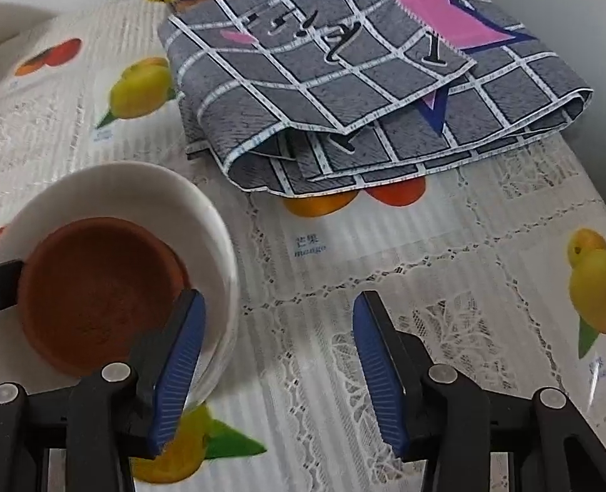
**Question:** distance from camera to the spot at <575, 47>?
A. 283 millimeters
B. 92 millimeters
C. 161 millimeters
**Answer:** A.

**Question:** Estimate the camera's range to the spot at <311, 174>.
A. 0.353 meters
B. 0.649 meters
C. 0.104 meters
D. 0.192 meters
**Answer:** D.

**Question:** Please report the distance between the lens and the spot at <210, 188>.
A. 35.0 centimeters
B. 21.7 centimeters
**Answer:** B.

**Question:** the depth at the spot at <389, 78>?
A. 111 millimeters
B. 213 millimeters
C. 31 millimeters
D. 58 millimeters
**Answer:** B.

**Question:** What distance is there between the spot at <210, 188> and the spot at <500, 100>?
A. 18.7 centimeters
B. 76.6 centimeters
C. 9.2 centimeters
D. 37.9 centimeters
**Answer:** A.

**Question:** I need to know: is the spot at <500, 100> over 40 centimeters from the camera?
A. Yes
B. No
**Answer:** B.

